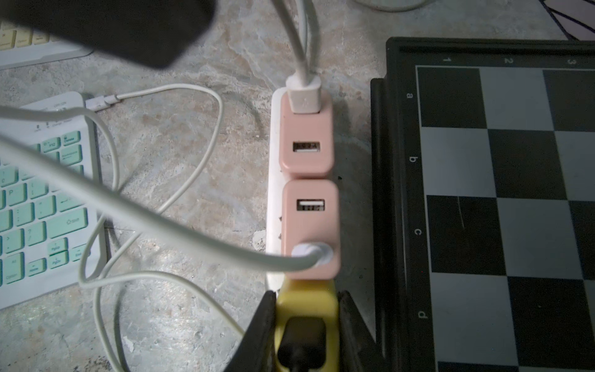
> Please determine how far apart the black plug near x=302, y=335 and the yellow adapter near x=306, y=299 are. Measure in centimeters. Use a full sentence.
distance from the black plug near x=302, y=335 to the yellow adapter near x=306, y=299 is roughly 1.0 cm
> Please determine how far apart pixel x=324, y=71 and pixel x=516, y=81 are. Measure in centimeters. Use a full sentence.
distance from pixel x=324, y=71 to pixel x=516, y=81 is roughly 13.1 cm
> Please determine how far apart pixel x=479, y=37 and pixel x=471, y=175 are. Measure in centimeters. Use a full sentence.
distance from pixel x=479, y=37 to pixel x=471, y=175 is roughly 13.8 cm
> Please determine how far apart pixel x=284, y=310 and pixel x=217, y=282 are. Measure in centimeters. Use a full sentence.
distance from pixel x=284, y=310 to pixel x=217, y=282 is roughly 10.2 cm
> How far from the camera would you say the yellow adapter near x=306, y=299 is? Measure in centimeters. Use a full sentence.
The yellow adapter near x=306, y=299 has a depth from the camera of 7.3 cm.
